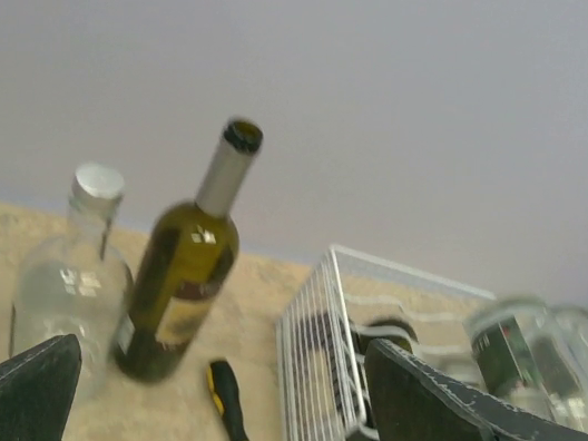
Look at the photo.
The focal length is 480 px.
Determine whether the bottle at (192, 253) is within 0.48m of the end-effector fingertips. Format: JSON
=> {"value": true}
